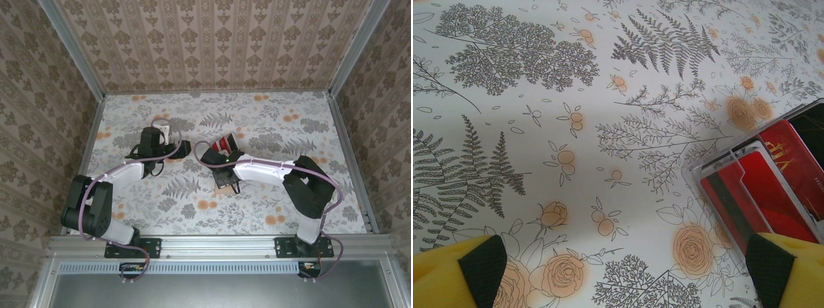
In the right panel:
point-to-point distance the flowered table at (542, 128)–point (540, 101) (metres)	0.025
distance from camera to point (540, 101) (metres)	0.203
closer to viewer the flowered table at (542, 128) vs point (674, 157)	flowered table at (542, 128)
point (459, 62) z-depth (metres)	0.190
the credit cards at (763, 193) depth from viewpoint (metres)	0.199
